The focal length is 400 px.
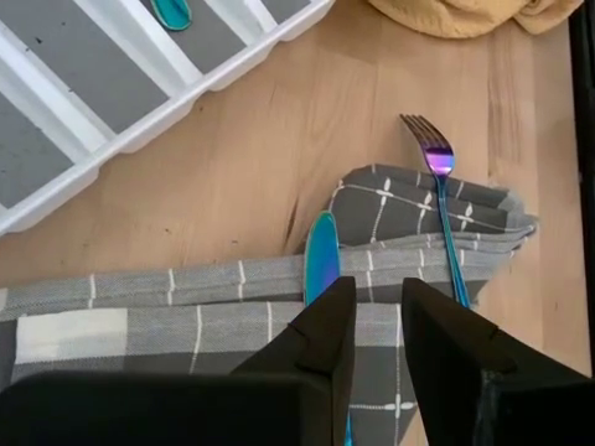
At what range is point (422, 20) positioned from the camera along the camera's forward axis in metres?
0.29

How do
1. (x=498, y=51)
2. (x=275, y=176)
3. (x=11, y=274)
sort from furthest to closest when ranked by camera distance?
1. (x=498, y=51)
2. (x=275, y=176)
3. (x=11, y=274)

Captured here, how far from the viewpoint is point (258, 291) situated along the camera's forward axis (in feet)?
0.66

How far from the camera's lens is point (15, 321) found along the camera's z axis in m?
0.18

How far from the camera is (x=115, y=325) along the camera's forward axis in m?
0.19

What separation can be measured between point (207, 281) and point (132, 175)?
0.225 ft

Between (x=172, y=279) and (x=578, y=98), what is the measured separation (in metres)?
0.36

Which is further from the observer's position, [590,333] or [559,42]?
[559,42]

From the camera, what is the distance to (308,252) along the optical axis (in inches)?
7.93

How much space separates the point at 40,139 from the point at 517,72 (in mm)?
334

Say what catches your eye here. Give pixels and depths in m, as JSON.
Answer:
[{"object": "fork", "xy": [440, 186], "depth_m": 0.246}, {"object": "teal utensil", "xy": [322, 253], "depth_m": 0.200}, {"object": "grey checked cloth", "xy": [179, 311], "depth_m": 0.195}]

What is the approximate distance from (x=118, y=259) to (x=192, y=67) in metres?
0.11

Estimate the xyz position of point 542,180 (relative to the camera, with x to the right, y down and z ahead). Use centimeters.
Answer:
(19.0, -3.3, 29.6)

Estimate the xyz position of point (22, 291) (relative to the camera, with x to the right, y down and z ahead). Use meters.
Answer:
(-0.120, 0.030, 0.183)

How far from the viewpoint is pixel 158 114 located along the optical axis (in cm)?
18.0

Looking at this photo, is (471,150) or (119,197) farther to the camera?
(471,150)

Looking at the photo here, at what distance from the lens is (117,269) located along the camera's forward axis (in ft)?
0.66

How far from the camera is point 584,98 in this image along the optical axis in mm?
326
